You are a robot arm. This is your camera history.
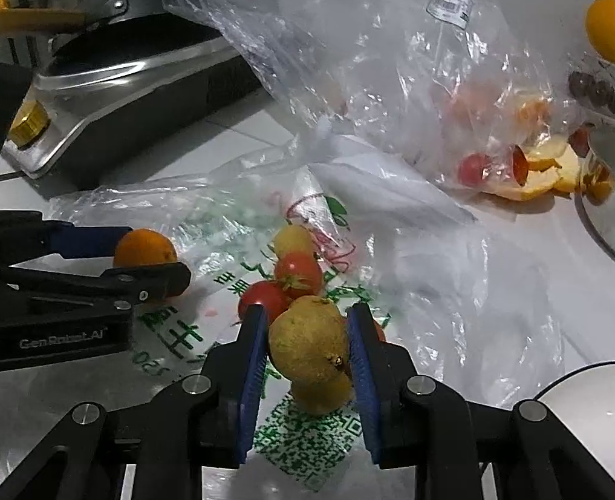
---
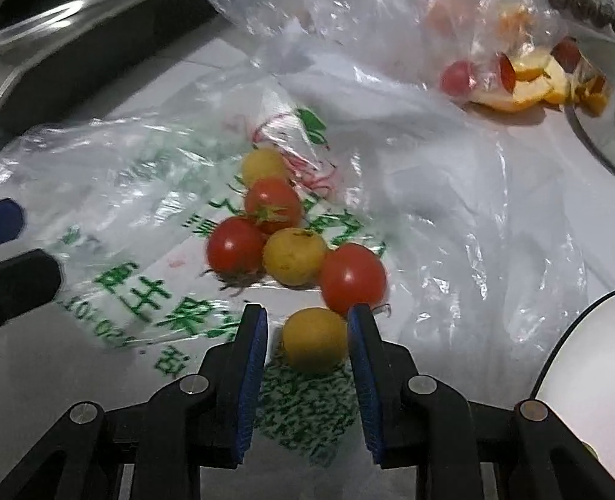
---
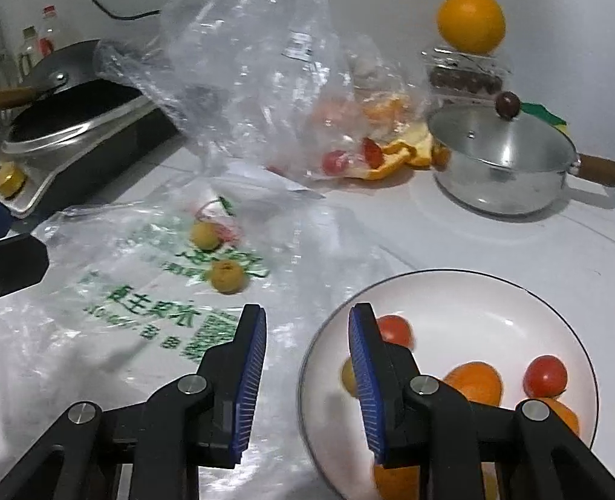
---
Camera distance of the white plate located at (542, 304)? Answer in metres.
roughly 0.213m

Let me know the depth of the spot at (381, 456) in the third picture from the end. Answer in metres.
roughly 0.066m

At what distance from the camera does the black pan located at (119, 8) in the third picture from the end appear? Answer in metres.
roughly 0.345m

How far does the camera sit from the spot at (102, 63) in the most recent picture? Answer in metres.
roughly 0.440m

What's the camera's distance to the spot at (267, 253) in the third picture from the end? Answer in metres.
roughly 0.238m

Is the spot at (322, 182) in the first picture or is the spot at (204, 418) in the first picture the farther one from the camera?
the spot at (322, 182) in the first picture

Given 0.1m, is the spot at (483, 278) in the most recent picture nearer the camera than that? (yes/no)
no

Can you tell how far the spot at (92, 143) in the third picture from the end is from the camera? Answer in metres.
roughly 0.253m

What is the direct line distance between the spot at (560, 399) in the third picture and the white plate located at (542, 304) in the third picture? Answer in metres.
roughly 0.066m

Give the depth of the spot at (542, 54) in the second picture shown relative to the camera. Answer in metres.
roughly 0.267m

